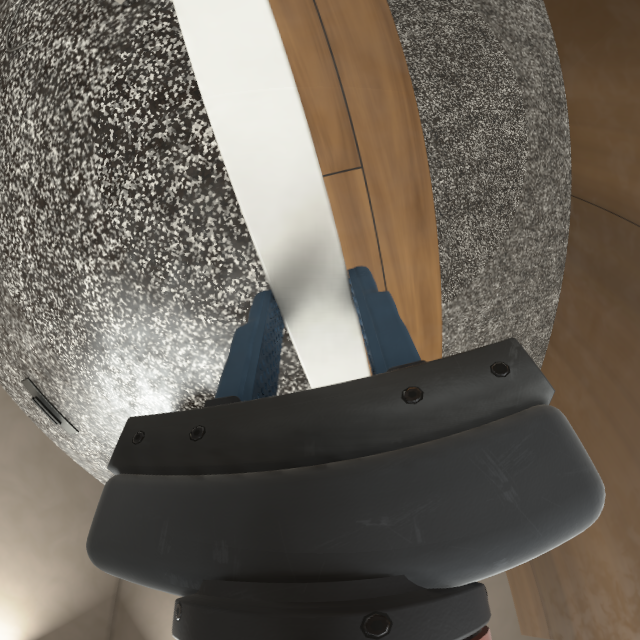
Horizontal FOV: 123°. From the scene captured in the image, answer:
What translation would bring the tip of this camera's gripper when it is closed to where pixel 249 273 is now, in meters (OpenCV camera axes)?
(-0.092, -0.050, 0.239)

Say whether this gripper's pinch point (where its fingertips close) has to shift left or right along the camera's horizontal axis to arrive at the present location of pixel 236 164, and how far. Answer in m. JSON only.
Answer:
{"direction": "left", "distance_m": 0.032}

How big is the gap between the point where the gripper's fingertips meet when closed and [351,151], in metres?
0.225

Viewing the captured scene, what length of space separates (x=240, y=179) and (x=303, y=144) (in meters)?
0.030

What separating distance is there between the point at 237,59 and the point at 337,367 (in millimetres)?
164

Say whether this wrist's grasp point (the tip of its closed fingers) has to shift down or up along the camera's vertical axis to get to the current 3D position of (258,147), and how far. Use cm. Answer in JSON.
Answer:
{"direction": "up", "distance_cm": 5.7}

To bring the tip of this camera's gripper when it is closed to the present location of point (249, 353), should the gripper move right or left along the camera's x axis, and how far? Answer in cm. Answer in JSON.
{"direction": "left", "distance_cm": 2.3}

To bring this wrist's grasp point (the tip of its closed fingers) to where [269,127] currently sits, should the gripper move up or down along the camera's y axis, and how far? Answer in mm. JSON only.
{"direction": "up", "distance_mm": 64}

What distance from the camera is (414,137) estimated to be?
281 mm

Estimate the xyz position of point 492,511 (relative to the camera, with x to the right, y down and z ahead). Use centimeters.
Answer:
(2.6, 2.9, 3.3)

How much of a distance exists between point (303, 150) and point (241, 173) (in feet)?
0.090

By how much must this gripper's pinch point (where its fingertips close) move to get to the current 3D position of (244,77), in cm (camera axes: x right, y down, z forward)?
(-2.7, -8.3, -6.5)

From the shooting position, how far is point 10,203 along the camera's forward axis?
0.279 metres

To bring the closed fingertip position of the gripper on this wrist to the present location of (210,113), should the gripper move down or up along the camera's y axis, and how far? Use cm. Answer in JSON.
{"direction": "up", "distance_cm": 7.1}

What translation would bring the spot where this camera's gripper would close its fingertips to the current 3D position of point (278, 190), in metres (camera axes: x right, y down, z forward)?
(-0.015, -0.041, -0.037)

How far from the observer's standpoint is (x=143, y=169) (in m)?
0.298

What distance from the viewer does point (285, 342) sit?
458mm

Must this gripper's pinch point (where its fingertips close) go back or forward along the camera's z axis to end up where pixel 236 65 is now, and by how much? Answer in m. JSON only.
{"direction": "back", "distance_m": 0.068}

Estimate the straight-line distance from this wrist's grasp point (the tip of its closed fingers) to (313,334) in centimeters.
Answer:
2.1

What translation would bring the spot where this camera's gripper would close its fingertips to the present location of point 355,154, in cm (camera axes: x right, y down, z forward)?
(4.2, -17.0, 14.1)
